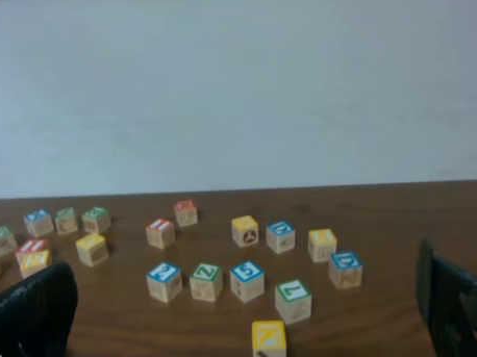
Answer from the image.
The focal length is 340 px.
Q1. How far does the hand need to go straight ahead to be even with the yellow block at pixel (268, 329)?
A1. Still 5.9 inches.

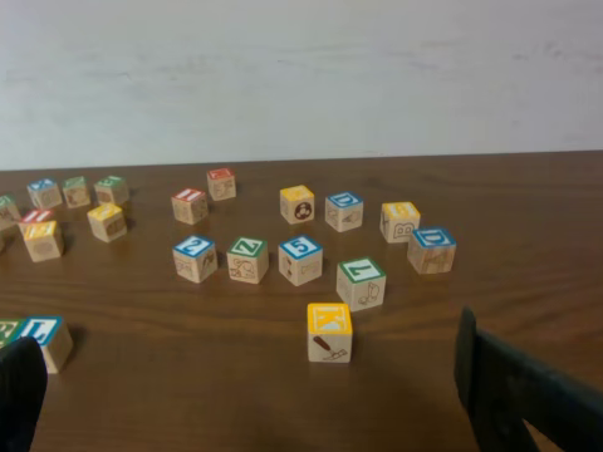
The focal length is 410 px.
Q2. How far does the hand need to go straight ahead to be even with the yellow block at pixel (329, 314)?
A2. Still 6.5 inches.

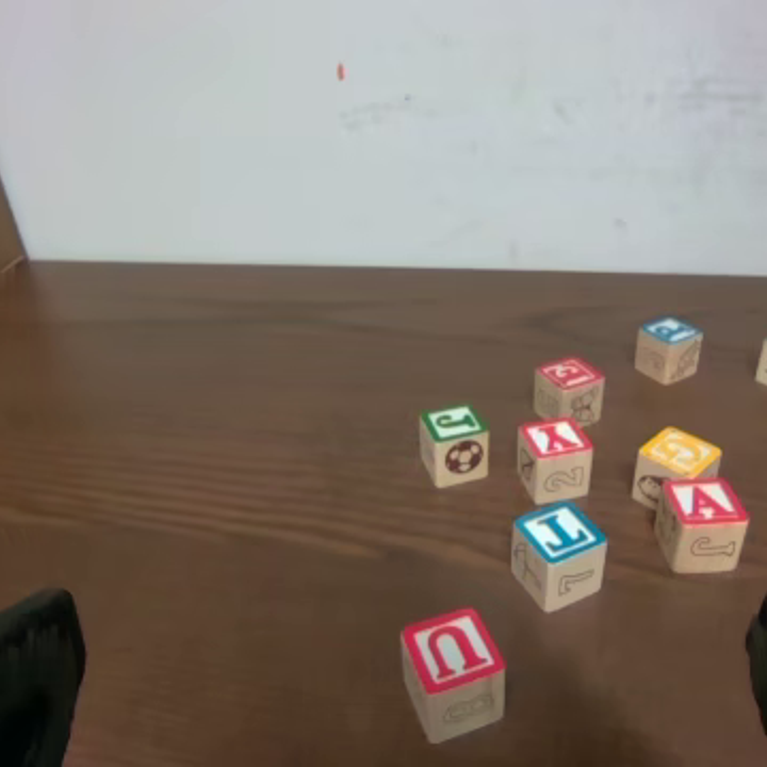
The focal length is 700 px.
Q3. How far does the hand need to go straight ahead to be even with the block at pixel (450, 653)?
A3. Still 4.4 inches.

